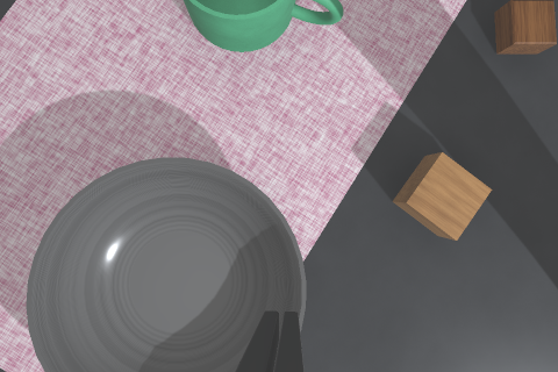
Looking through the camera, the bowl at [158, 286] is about 16.8 inches away.
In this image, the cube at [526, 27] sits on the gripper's right.
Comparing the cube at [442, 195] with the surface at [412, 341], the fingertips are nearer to the cube at [442, 195].
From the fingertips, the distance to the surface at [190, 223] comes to 12.7 inches.
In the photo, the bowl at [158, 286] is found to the left of the gripper.
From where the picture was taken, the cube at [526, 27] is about 17.4 inches away.
